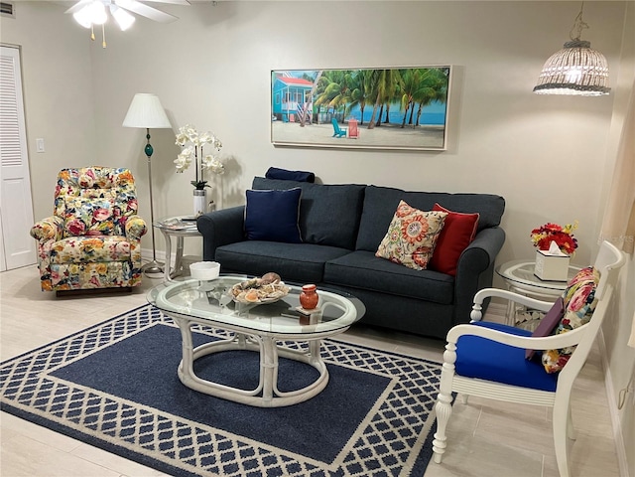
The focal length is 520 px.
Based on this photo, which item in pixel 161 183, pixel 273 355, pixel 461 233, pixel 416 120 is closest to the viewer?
pixel 273 355

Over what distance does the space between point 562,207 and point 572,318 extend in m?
1.95

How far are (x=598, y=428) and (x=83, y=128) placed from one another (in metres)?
5.20

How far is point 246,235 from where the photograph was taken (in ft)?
13.8

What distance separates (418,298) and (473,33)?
6.65ft

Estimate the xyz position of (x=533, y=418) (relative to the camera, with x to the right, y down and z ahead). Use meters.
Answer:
(1.07, 0.90, 2.56)

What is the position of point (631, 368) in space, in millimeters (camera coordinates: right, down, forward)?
(1366, 563, 2240)

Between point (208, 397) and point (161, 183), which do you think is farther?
point (161, 183)

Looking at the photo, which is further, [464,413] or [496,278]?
[496,278]

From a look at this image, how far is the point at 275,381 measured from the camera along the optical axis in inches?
102

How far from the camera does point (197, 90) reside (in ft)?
16.0

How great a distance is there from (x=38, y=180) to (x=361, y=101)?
3.25 metres

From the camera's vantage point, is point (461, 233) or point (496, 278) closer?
point (461, 233)

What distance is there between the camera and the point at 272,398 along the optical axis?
259 cm

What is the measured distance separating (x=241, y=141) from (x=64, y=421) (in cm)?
299

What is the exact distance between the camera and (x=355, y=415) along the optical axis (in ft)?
8.26

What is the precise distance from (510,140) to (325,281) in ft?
5.67

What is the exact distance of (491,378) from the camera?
2105mm

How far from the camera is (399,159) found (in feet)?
13.7

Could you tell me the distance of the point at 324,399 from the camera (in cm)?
266

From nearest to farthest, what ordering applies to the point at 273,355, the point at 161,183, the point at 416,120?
the point at 273,355 < the point at 416,120 < the point at 161,183

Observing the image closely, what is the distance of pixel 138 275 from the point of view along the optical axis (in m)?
4.22

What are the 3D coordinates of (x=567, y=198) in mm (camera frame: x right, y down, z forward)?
(1805, -291, 3725)
